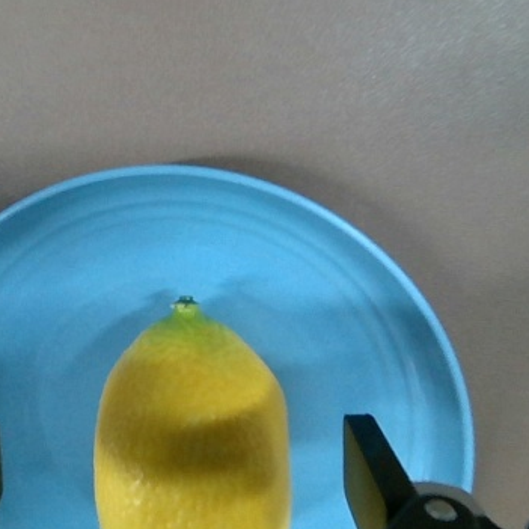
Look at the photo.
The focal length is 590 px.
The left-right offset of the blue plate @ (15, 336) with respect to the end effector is 59 mm to the left.
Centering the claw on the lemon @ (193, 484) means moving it 6 mm to the right and 14 mm down.
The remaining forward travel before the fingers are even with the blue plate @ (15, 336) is 49 mm.
